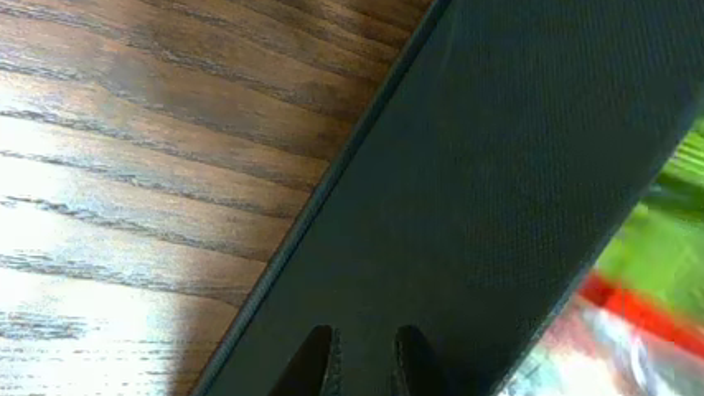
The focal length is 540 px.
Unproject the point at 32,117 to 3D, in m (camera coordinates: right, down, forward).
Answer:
(-0.071, -0.018, 0.119)

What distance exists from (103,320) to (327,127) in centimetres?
8.0

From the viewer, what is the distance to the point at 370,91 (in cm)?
14.6

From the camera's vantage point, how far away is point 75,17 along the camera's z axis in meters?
0.113

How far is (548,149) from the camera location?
0.313 ft

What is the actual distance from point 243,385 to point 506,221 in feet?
0.306

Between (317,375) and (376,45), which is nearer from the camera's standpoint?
(317,375)

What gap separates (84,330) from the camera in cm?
14.7

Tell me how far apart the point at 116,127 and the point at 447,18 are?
0.280 feet

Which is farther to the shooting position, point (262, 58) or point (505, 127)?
point (262, 58)

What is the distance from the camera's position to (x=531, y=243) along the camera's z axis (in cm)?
9.1

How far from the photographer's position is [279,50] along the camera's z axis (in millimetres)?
132

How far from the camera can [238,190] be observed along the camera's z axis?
0.474ft

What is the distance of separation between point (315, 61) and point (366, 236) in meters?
0.047

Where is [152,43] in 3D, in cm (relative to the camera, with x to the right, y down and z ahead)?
(-4.6, -3.5, 12.1)

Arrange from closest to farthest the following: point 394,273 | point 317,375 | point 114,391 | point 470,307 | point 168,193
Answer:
1. point 317,375
2. point 470,307
3. point 394,273
4. point 168,193
5. point 114,391

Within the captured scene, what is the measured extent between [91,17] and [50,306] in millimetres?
74

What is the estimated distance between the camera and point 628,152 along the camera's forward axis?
83mm

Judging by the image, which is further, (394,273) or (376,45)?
(376,45)

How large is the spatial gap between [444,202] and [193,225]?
0.070 metres

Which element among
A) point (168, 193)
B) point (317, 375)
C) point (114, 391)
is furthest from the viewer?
point (114, 391)

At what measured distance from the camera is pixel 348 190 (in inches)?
5.66

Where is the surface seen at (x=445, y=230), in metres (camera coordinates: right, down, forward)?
(0.019, 0.006, 0.109)
